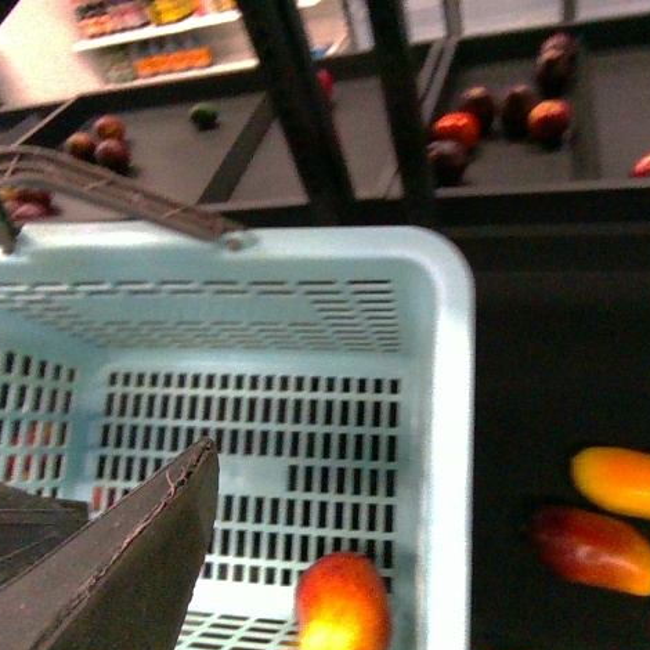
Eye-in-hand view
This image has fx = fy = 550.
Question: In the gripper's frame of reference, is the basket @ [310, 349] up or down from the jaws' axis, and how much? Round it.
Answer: Down by 18 centimetres

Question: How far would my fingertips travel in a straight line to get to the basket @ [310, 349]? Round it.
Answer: About 38 centimetres

